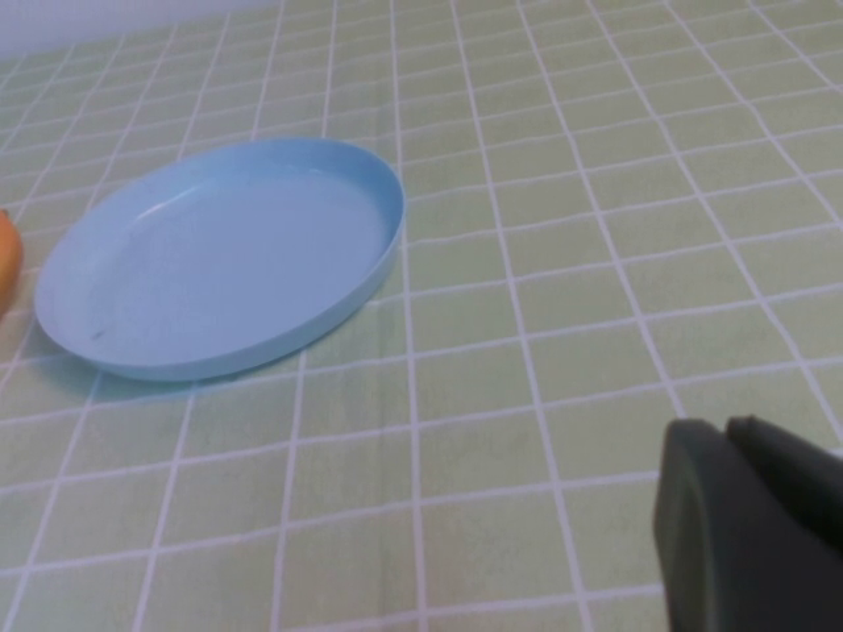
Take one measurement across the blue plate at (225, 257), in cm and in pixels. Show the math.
Physical size: about 18.0 cm
Edges: (37, 321), (403, 205)
Size in the image = sqrt((403 - 37)^2 + (321 - 205)^2) = 384 px
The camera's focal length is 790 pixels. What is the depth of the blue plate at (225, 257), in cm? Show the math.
Distance from the camera = focal length * physical size / size in the image = 790 * 18.0 / 384 = 37.0 cm
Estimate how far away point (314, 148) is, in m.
0.451
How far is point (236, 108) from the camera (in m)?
0.538
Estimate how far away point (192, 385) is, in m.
0.337
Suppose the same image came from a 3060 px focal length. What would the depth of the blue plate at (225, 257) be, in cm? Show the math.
Distance from the camera = focal length * physical size / size in the image = 3060 * 18.0 / 384 = 143.4 cm
